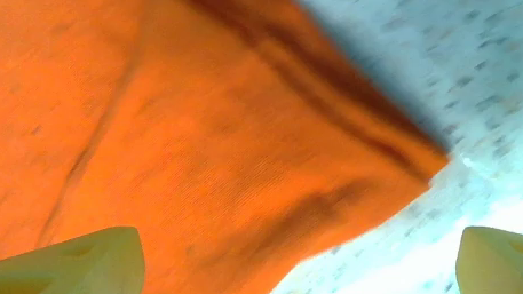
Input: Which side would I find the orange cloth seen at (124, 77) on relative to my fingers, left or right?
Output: left
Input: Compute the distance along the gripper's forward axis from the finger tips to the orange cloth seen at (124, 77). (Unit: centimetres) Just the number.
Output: 6.7
